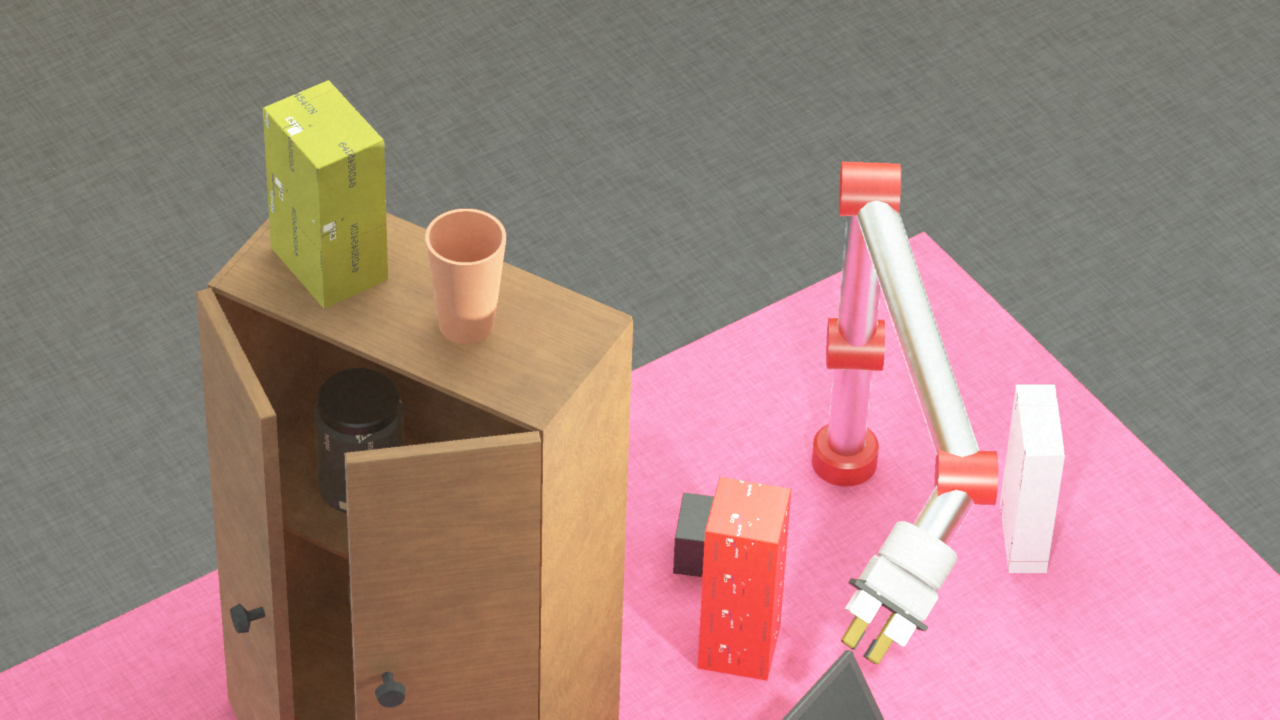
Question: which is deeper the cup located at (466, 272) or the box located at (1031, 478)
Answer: the box

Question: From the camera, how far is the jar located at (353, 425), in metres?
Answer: 3.56 m

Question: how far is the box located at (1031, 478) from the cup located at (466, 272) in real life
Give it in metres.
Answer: 0.80 m

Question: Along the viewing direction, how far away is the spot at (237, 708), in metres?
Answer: 3.83 m

